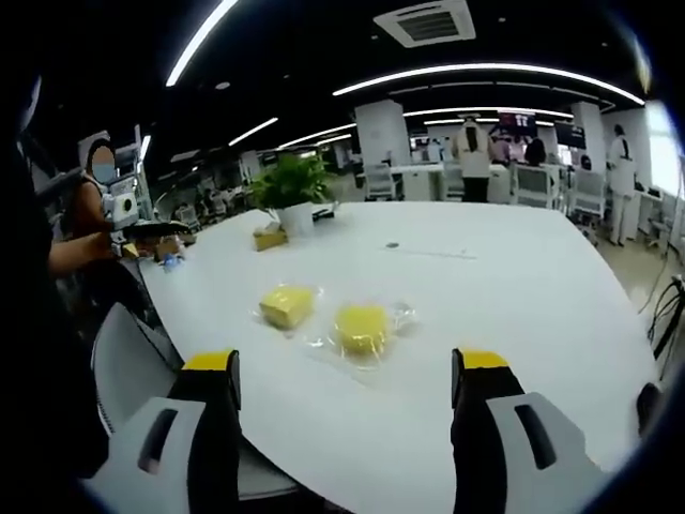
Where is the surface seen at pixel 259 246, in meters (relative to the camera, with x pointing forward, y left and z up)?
(0.830, 0.328, 0.025)

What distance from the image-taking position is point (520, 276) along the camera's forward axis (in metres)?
0.38

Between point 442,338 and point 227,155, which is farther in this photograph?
point 227,155

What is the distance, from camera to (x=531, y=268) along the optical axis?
0.40 m

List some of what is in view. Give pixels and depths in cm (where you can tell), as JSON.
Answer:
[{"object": "seated person", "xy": [91, 230]}, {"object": "potted plant", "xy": [289, 191], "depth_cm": 81.9}, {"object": "rounder block", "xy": [362, 327], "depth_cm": 31.8}, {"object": "square block", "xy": [287, 305], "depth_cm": 39.8}, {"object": "white chair", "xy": [134, 359]}]

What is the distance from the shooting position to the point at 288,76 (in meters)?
2.81

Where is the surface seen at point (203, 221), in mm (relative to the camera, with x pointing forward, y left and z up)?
(4798, 3486, 796)

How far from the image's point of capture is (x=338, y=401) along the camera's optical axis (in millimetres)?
244

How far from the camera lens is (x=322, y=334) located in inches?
14.55

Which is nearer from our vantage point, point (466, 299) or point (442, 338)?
point (442, 338)

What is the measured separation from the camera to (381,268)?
0.55 m

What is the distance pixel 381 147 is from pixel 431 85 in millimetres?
2088

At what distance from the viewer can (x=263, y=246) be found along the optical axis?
0.84 meters

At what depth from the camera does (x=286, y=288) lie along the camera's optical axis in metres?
0.46

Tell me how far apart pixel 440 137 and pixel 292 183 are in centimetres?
600.7

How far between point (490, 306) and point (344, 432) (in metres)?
0.32

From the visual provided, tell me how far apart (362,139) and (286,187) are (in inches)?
206.31

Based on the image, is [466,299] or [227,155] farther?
[227,155]
